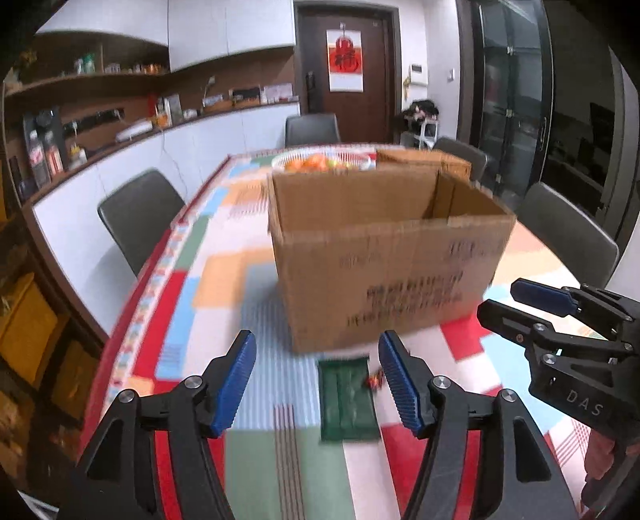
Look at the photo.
<question>Guess how far the point at (326,298) is from the lens.</question>
<answer>approx. 7.7 inches</answer>
<question>Taking depth into account, what's the distance between the point at (341,256) and the point at (326,298)?</question>
<answer>approx. 1.7 inches</answer>
<question>What's the straight distance from the point at (245,249) over to the point at (419,391)?</question>
<answer>approx. 15.4 inches</answer>
<question>For the point at (193,187) and the point at (419,391), which is farther from the camera?</question>
<answer>the point at (193,187)</answer>
<question>What's the range from the camera to the point at (223,468)?</question>
<answer>approx. 6.3 inches</answer>
